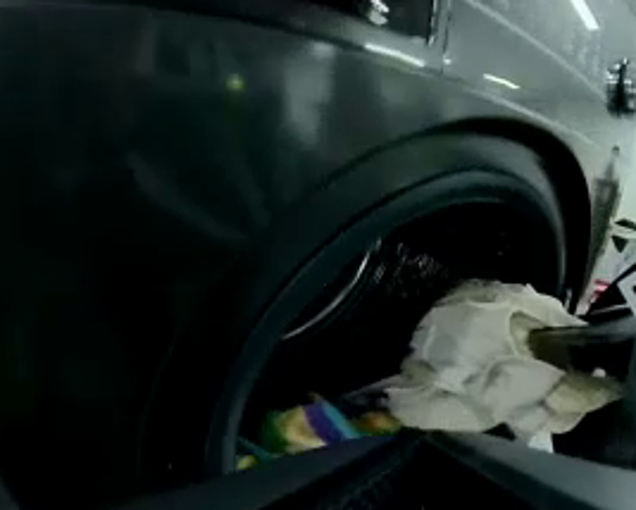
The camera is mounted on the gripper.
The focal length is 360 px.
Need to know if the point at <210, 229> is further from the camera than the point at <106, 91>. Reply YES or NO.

YES

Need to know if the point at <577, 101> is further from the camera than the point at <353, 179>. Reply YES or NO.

YES

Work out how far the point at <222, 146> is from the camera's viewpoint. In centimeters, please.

12.0 cm

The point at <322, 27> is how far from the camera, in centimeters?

11.7 cm

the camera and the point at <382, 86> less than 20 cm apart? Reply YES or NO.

YES

